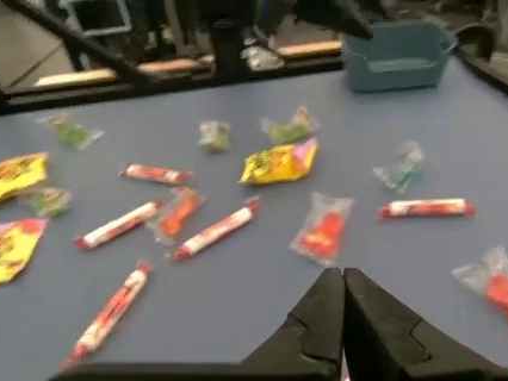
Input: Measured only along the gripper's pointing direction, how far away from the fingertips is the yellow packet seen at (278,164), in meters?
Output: About 0.278 metres
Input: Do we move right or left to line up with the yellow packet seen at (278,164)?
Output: Left
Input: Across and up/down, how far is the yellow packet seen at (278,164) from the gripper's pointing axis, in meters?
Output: Left 0.041 metres and down 0.031 metres
